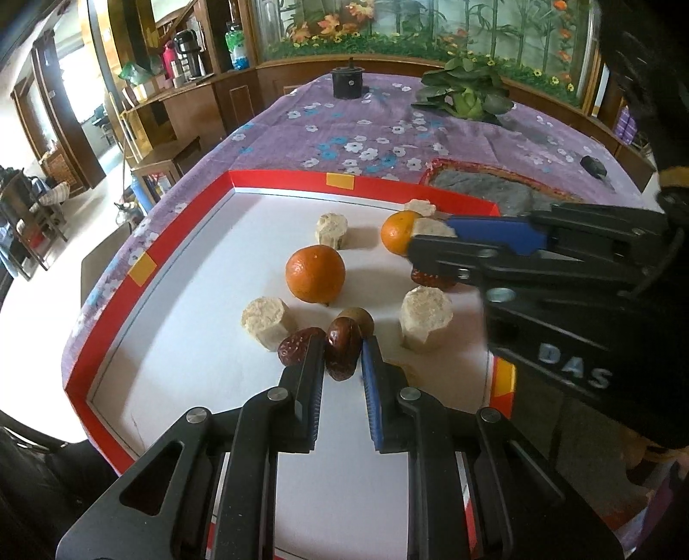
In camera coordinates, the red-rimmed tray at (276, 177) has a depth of 233 millimetres.
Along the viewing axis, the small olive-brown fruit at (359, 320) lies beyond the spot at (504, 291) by 66 millimetres.
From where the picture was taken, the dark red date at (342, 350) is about 116 millimetres away.
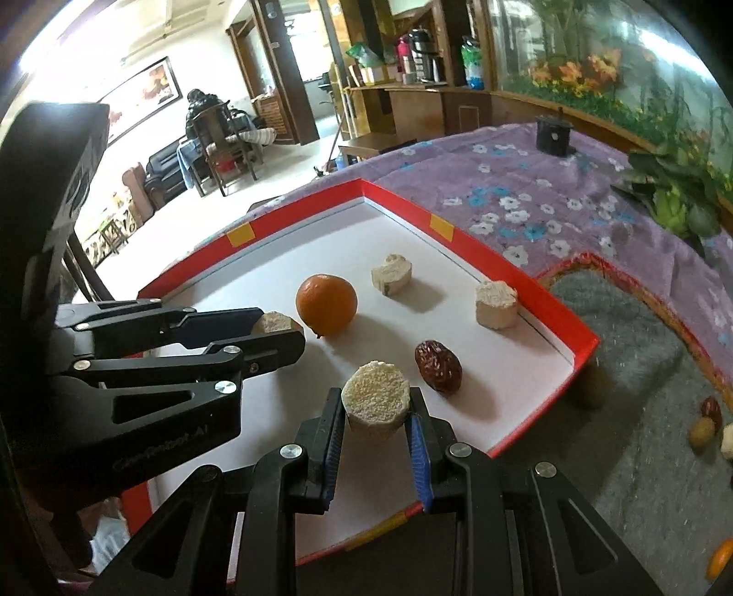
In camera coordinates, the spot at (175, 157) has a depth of 2852 millimetres.
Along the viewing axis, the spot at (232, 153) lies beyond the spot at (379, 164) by 2057 millimetres.
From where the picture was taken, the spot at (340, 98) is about 1607 millimetres away.
